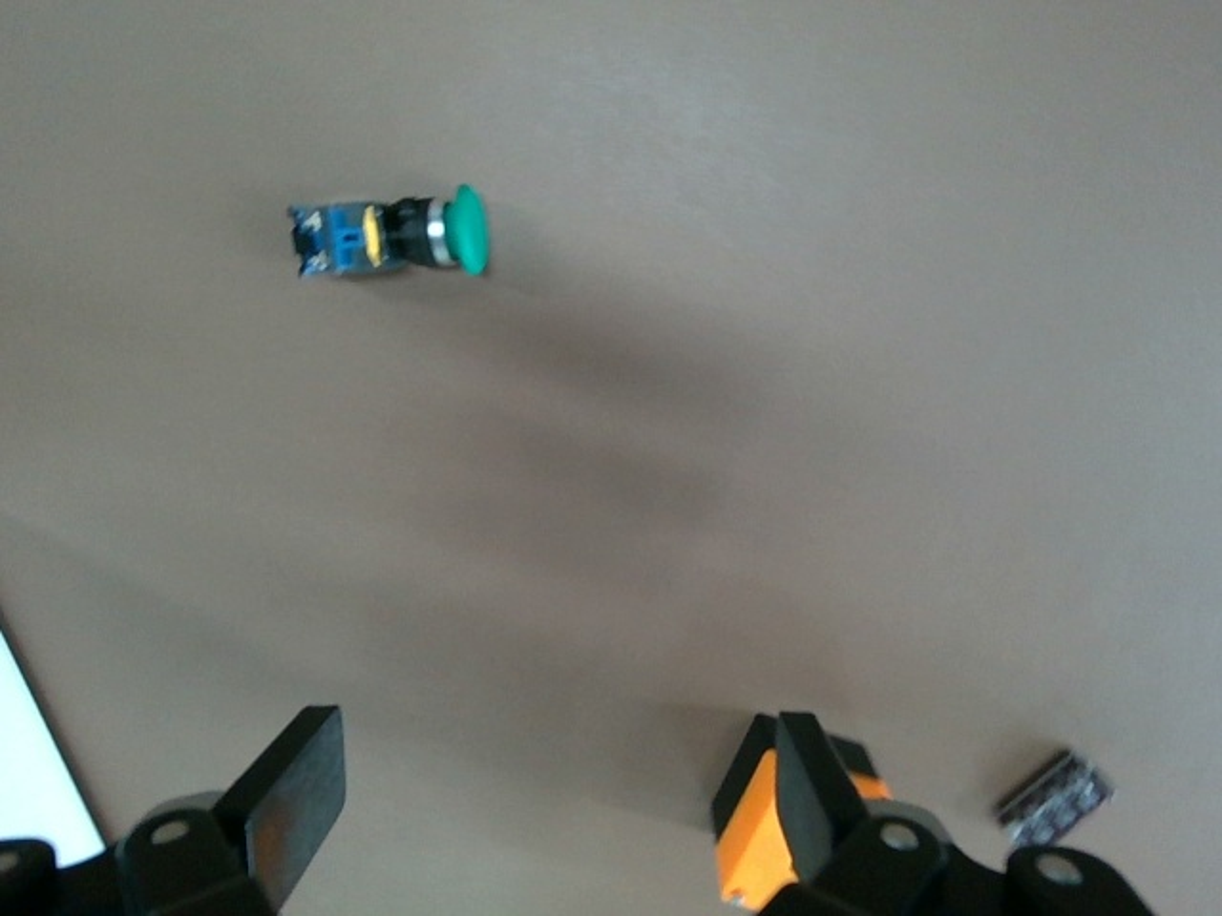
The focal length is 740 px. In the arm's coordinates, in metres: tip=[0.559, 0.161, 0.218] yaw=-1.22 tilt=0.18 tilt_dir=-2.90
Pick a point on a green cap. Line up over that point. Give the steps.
Green cap: at (464, 218)
Where the gripper would land: (597, 450)
Gap right in the image ≈ -0.052 m
Gap up in the image ≈ 0.112 m
Image right, in the arm's axes = (cos(yaw), sin(yaw)) = (cos(-1.22), sin(-1.22)) = (0.344, -0.939)
Image up, in the arm's axes = (-sin(yaw), cos(yaw)) = (0.939, 0.344)
Move = gap right * image right + gap up * image up = -0.052 * (0.344, -0.939) + 0.112 * (0.939, 0.344) = (0.087, 0.087) m
Goal = tip + move = (0.559, 0.161) + (0.087, 0.087) = (0.646, 0.248) m
Distance to move = sqrt(0.087^2 + 0.087^2) = 0.123 m
Lined up before the move (within 0.02 m)? 0.123 >= 0.02, so no
